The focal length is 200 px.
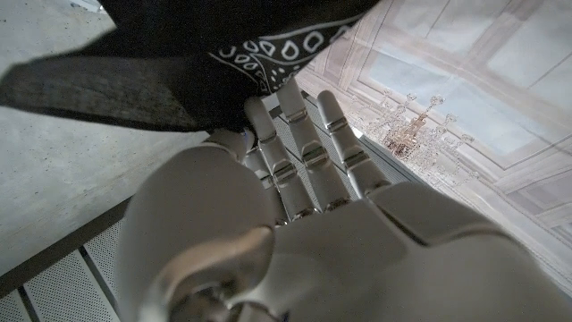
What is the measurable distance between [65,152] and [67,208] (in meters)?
0.269

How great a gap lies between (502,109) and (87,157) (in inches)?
50.08

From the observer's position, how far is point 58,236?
34.62 inches

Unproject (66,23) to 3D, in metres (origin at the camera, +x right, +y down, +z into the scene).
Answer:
(-0.573, -0.349, 0.530)

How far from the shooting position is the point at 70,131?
0.698 metres

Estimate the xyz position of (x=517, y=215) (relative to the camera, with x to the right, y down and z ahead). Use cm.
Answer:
(56.0, 10.6, 47.2)

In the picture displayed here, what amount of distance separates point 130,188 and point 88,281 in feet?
1.278

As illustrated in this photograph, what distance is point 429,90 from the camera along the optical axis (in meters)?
0.471

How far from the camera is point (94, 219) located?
958mm

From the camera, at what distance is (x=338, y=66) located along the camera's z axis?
1.935ft

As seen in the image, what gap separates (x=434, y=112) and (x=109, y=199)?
1333 mm

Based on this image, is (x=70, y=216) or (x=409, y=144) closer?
(x=409, y=144)

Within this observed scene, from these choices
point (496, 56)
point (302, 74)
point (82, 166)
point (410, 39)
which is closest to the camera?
point (496, 56)

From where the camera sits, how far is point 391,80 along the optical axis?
512 millimetres

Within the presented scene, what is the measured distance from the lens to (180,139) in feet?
3.568

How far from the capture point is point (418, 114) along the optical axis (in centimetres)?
52.1

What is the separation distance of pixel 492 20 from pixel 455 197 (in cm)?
40.0

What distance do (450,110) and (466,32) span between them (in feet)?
0.505

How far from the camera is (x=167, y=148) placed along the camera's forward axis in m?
1.053

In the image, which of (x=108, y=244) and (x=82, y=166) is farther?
(x=108, y=244)

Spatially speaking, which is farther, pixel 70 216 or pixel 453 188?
pixel 70 216

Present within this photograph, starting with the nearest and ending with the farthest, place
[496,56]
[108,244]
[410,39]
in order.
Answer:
[496,56] < [410,39] < [108,244]

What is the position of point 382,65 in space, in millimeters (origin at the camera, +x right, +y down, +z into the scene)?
(257, -235, 506)
